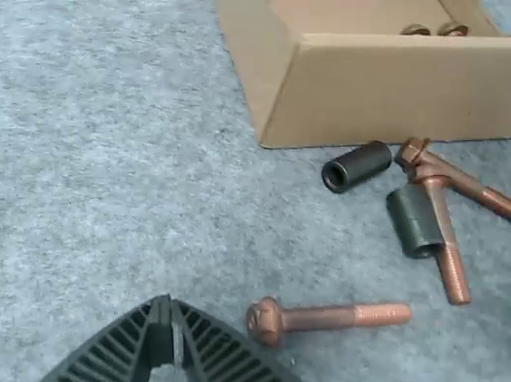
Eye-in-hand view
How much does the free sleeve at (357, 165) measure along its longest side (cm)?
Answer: 3.9 centimeters
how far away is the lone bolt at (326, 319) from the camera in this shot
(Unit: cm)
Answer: 18.5 centimeters
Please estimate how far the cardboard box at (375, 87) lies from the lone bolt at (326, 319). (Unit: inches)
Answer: 4.6 inches
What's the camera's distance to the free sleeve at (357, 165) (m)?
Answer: 0.225 meters
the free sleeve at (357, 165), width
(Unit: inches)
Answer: 0.7 inches
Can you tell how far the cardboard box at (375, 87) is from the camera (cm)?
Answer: 21.5 centimeters
